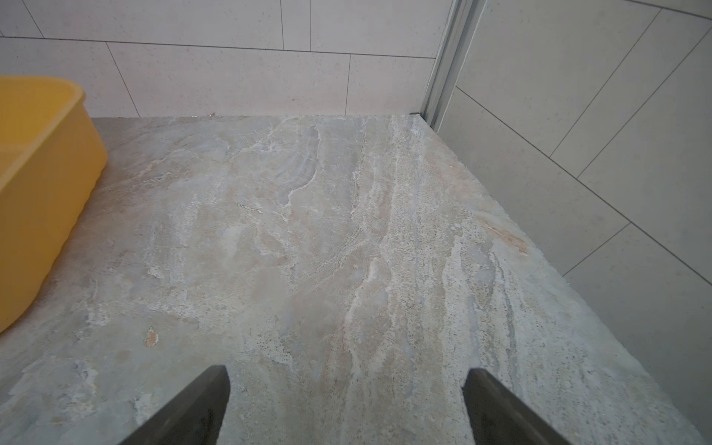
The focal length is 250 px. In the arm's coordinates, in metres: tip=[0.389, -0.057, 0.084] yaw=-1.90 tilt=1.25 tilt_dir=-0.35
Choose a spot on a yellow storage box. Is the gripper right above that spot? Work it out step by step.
Yellow storage box: at (53, 152)
Where the gripper would land: (339, 419)
Gap right in the picture ≈ -0.227 m
Gap up in the picture ≈ 0.141 m
Picture right, in the arm's axes = (cos(yaw), sin(yaw)) = (cos(-1.90), sin(-1.90)) = (-0.323, -0.946)
Picture up, in the arm's axes = (-sin(yaw), cos(yaw)) = (0.946, -0.323)
Move = gap right × picture right + gap up × picture up = -0.227 × (-0.323, -0.946) + 0.141 × (0.946, -0.323) = (0.207, 0.169) m
Goal = tip + move = (0.389, -0.057) + (0.207, 0.169) = (0.596, 0.112) m
Distance to move = √(0.207² + 0.169²) = 0.267 m
Lined up (within 0.02 m)? 0.267 ≥ 0.02, so no
